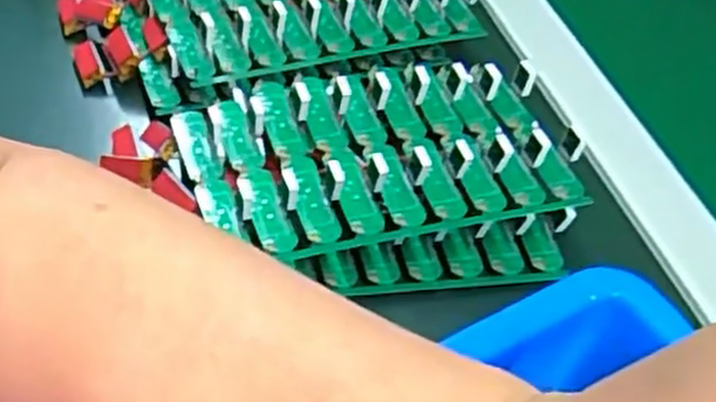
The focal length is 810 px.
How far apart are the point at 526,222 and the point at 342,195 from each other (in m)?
0.10

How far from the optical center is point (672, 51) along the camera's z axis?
2.454ft

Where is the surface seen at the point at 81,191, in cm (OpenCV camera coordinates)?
(-9.4, -0.3, 26.5)

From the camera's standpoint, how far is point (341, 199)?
38.9 centimetres

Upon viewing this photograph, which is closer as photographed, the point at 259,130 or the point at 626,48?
the point at 259,130

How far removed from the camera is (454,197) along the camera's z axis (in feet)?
1.32

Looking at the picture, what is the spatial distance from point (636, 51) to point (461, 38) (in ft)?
1.02

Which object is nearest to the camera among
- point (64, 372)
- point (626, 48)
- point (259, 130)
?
point (64, 372)

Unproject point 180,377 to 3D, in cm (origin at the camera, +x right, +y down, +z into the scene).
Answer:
(-4.9, 4.8, 21.7)

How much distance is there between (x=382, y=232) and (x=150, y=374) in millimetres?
181

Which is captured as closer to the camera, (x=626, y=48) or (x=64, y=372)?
(x=64, y=372)

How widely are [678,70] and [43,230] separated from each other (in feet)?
2.10

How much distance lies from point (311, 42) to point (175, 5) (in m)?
0.08

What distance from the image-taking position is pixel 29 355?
0.767 ft

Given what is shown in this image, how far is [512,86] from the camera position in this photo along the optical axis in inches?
18.11

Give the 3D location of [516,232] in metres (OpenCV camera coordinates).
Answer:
(0.075, 0.016, 0.426)

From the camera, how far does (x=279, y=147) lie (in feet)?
1.31

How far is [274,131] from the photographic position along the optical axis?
0.41 metres

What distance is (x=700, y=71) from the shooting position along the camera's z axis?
752 mm

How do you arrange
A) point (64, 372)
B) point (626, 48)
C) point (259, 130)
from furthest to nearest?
point (626, 48), point (259, 130), point (64, 372)

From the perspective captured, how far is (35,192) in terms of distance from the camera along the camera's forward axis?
26.3cm

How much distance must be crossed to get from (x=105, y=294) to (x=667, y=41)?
622 millimetres
